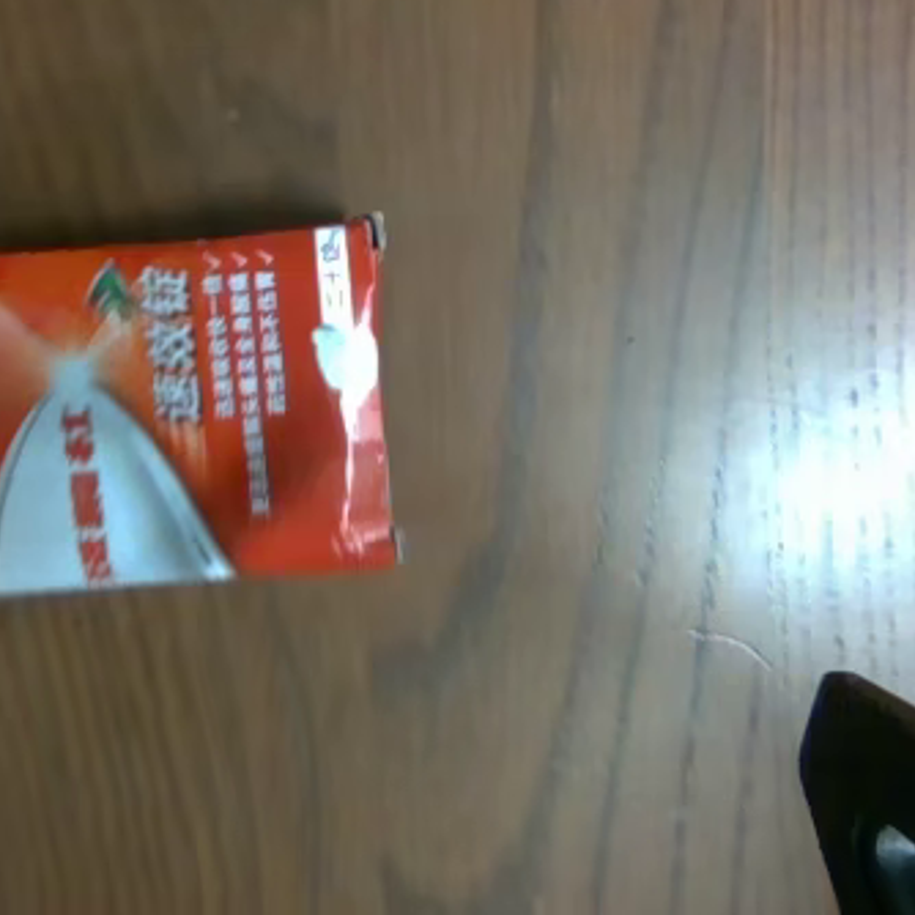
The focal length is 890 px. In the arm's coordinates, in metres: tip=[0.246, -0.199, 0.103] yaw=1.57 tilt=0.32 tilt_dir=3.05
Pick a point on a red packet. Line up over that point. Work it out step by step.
Red packet: at (163, 401)
Spot straight below the gripper: (353, 546)
Gap right in the image ≈ -0.037 m
Gap up in the image ≈ 0.029 m
Image right, in the arm's axes = (cos(yaw), sin(yaw)) = (cos(1.57), sin(1.57)) = (0.001, 1.000)
Image up, in the arm's axes = (-sin(yaw), cos(yaw)) = (-1.000, 0.001)
Move = gap right × image right + gap up × image up = -0.037 × (0.001, 1.000) + 0.029 × (-1.000, 0.001) = (-0.029, -0.037) m
Target = tip + move = (0.246, -0.199) + (-0.029, -0.037) = (0.217, -0.236) m
Distance to move = √((-0.029)² + (-0.037)²) = 0.047 m
Lined up before moving (within 0.02 m)? 0.047 ≥ 0.02, so no
